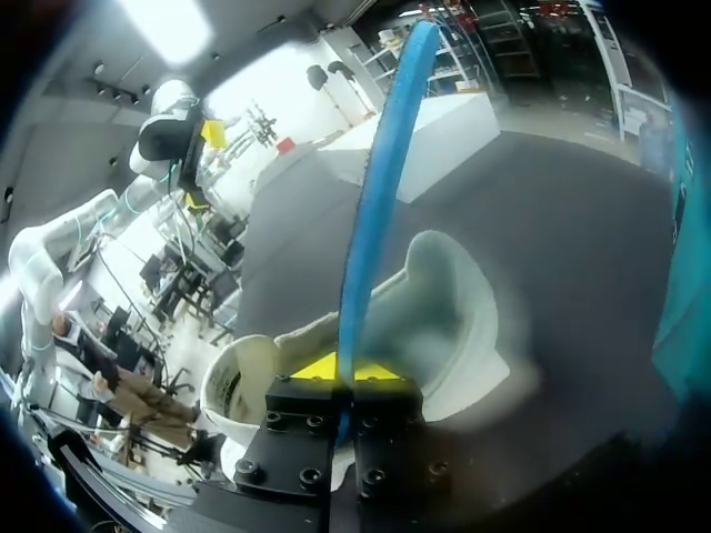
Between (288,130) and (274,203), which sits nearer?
(274,203)

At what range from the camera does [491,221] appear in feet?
0.79

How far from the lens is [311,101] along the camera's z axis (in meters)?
3.62

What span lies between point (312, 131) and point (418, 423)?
187.46 inches

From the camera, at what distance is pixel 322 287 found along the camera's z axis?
0.34m

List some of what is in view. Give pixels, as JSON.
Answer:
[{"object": "thin insole", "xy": [383, 189]}, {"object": "shoe", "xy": [444, 322]}]

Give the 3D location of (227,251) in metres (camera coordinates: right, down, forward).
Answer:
(-1.234, -0.180, 2.165)

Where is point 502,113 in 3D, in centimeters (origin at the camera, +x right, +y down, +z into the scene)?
(201.4, -203.1, 206.0)

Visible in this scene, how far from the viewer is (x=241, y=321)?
0.42 metres

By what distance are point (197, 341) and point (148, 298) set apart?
2754 mm

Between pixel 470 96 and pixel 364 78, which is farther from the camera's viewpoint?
pixel 364 78

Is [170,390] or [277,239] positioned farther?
[170,390]

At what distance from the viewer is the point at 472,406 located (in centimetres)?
13.4

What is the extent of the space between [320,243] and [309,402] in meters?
0.38

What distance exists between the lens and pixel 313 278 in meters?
0.37

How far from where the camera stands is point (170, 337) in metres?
3.28

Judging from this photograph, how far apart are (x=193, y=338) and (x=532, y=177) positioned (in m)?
3.42

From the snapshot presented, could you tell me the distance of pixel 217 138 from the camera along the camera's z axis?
7.92 inches
